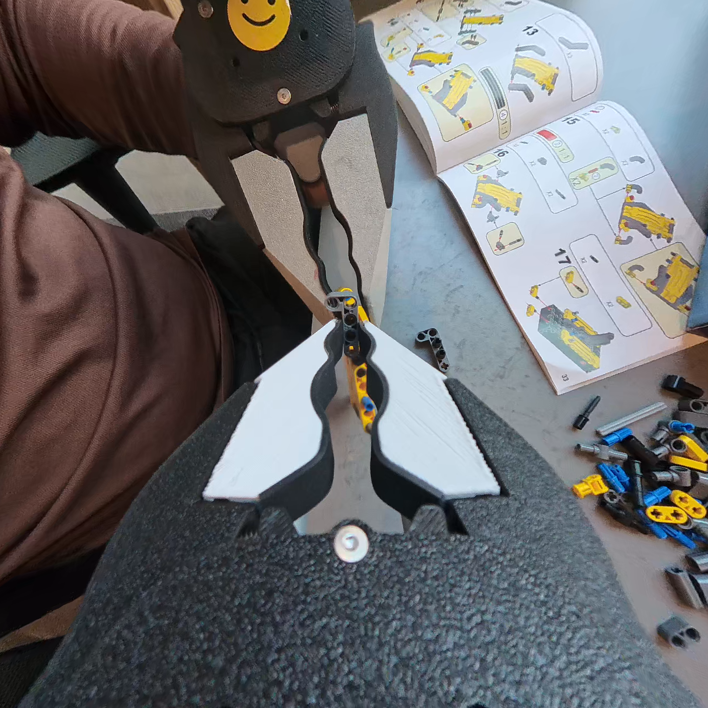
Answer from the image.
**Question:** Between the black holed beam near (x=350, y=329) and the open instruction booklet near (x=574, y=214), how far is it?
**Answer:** My estimate is 18.3 centimeters.

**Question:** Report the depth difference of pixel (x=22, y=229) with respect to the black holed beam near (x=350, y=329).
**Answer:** It's 7.8 centimeters deeper.

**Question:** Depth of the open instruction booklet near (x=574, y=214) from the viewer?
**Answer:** The depth is 20.1 centimeters.

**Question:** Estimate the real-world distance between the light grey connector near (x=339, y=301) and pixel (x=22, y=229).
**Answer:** Just about 25.8 centimeters.

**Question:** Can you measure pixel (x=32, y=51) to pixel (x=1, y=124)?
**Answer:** ~7.6 centimeters

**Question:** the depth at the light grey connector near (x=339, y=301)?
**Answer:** 13.7 centimeters from the camera.

